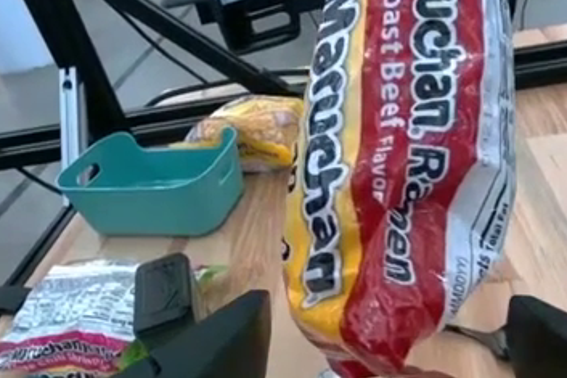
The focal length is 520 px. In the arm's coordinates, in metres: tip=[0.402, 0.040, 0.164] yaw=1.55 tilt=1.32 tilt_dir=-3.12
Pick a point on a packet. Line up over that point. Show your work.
Packet: at (405, 145)
Going straight down, the gripper lands at: (392, 315)
Gap right in the image ≈ 0.007 m
Gap up in the image ≈ 0.008 m
Image right, in the arm's axes = (cos(yaw), sin(yaw)) = (cos(1.55), sin(1.55)) = (0.021, 1.000)
Image up, in the arm's axes = (-sin(yaw), cos(yaw)) = (-1.000, 0.021)
Move = gap right × image right + gap up × image up = 0.007 × (0.021, 1.000) + 0.008 × (-1.000, 0.021) = (-0.008, 0.007) m
Goal = tip + move = (0.402, 0.040) + (-0.008, 0.007) = (0.394, 0.047) m
Length of the move = √((-0.008)² + 0.007²) = 0.011 m
Already lined up (within 0.02 m)? 0.011 < 0.02, so yes
